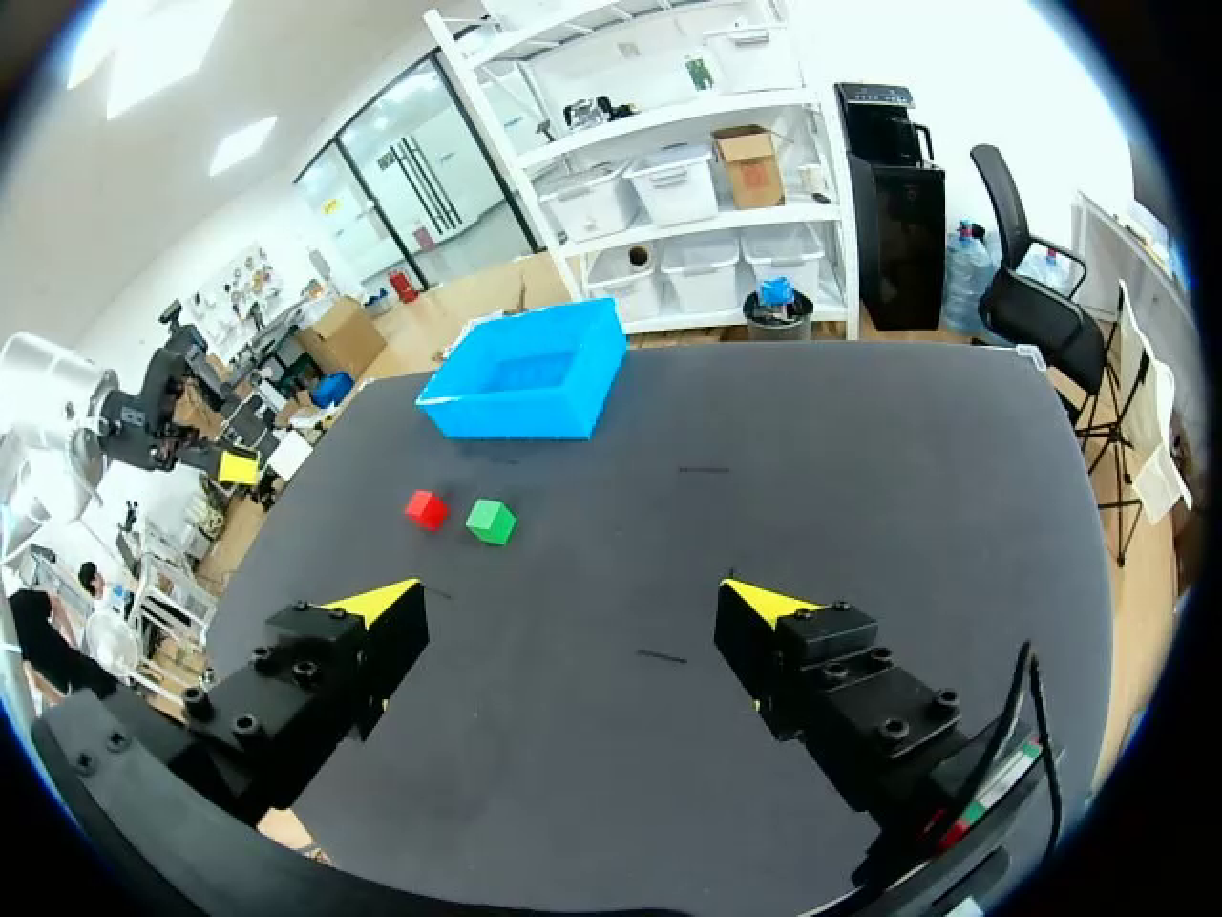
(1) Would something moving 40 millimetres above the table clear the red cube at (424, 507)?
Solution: Yes.
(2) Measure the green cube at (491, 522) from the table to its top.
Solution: It's 27 millimetres tall.
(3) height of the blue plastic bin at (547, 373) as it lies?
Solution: Its top is 72 millimetres up.
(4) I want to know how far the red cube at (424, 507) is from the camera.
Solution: About 401 millimetres.
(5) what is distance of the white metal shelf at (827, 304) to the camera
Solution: It's roughly 1285 millimetres from the lens.
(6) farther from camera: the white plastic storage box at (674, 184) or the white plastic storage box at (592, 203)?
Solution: The white plastic storage box at (592, 203), I'd say.
